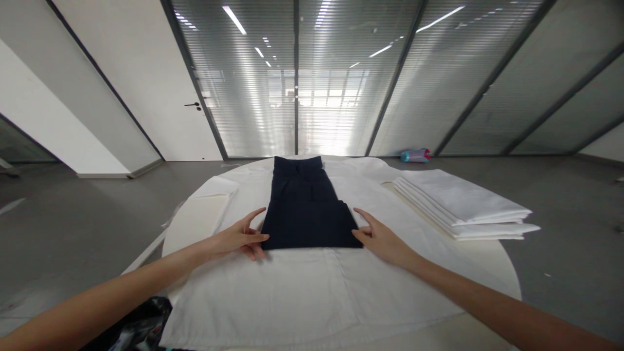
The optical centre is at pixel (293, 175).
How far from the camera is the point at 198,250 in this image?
10.02 inches

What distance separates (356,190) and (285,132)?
12.093 feet

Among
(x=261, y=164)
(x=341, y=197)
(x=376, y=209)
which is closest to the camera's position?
(x=376, y=209)

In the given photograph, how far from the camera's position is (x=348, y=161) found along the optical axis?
0.700 m

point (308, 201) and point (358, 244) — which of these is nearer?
point (358, 244)

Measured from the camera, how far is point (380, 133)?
2.353 m

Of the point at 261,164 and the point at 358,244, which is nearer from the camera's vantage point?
the point at 358,244

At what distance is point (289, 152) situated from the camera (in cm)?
344.2

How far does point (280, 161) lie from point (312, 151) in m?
3.391

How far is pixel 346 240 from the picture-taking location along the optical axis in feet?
1.066

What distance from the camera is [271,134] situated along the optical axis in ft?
16.064

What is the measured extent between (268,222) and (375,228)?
221 millimetres

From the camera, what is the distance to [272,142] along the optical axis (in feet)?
15.585

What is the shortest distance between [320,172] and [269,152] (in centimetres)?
387.9

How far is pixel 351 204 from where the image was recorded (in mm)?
429

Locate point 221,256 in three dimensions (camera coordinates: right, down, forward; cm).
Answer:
(-12.9, 19.2, 27.6)

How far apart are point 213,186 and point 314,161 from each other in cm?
41.2

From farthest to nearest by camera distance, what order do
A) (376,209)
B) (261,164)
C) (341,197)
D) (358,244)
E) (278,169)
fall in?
(261,164) > (278,169) > (341,197) > (376,209) > (358,244)

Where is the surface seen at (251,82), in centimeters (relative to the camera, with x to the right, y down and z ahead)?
(-87.5, -254.3, 318.6)

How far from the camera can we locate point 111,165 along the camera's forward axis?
6.634 feet

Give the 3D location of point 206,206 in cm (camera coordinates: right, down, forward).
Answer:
(-24.9, 11.7, 43.8)

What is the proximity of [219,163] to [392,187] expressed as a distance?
7.689 feet
